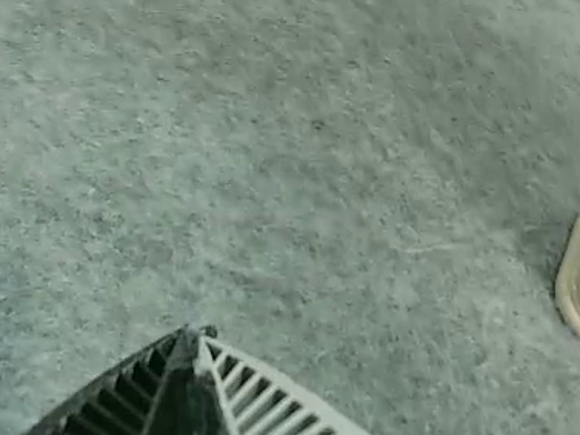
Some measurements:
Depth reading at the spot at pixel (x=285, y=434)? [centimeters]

About 10 centimetres.

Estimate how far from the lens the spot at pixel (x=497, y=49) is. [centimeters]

About 35 centimetres.

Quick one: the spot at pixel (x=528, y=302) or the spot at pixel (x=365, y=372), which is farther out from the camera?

The spot at pixel (x=528, y=302).

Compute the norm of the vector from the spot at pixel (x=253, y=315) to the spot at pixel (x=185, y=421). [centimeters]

About 9 centimetres.

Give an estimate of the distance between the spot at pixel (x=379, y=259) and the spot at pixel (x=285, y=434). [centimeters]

About 15 centimetres.

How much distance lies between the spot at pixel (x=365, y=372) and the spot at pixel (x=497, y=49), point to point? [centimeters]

About 20 centimetres.

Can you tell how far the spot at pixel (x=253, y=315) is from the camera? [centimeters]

About 21 centimetres.

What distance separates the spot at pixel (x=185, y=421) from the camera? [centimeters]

About 12 centimetres.

